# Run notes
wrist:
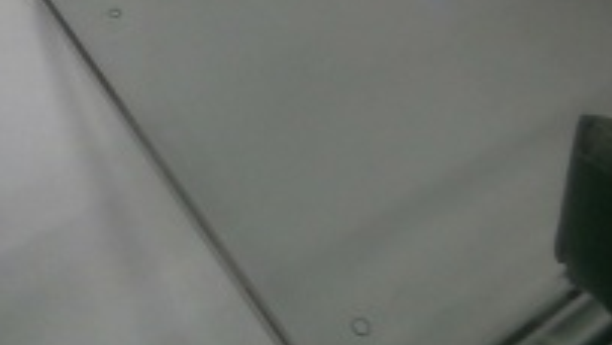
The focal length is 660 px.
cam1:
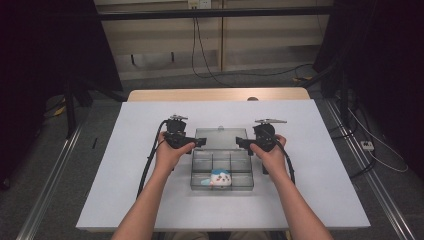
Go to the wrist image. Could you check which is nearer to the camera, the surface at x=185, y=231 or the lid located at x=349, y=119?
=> The surface at x=185, y=231, it seems.
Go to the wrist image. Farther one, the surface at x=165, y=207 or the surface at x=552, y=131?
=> It would be the surface at x=552, y=131.
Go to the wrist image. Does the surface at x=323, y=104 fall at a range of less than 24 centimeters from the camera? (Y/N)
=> Y
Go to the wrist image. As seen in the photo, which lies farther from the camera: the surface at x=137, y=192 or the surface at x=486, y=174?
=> The surface at x=486, y=174, I'd say.
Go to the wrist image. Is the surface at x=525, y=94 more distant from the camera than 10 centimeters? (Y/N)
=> Y
